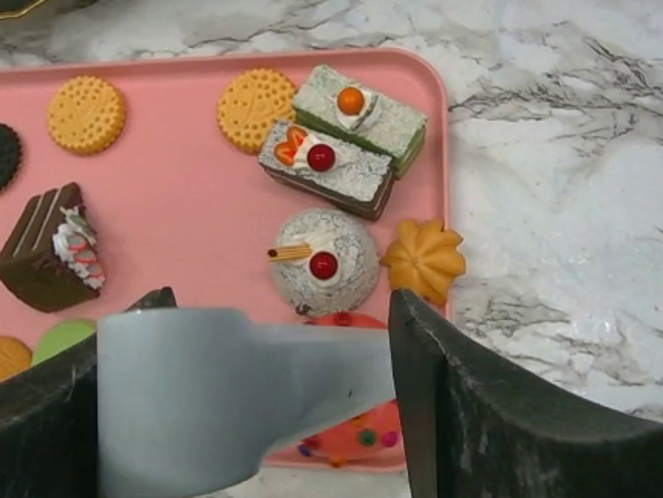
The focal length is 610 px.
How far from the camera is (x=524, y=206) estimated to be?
0.317 meters

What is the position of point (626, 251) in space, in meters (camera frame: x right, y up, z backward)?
(0.147, -0.001, -0.306)

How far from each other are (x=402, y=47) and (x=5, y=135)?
0.804 feet

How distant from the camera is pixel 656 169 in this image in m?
0.313

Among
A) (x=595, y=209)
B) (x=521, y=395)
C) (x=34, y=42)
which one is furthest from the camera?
(x=34, y=42)

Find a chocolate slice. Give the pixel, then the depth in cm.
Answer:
(48,249), 29.6 cm

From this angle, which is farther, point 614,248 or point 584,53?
point 584,53

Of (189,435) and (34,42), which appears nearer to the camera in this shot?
(189,435)

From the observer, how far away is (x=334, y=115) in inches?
11.82

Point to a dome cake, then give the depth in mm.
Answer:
(326, 260), 284 mm

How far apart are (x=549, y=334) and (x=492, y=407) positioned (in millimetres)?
242

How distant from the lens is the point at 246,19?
364mm

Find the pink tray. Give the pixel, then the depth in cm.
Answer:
[180, 198], 34.0 cm

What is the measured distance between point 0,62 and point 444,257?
310mm

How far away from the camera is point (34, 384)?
9.0 centimetres

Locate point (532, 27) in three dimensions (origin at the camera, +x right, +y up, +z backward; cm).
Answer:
(11.3, 12.5, -33.9)

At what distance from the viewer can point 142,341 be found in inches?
3.61

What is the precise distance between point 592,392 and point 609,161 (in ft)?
0.384

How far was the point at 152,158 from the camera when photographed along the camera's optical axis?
1.140 ft

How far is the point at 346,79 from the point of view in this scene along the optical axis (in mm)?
306
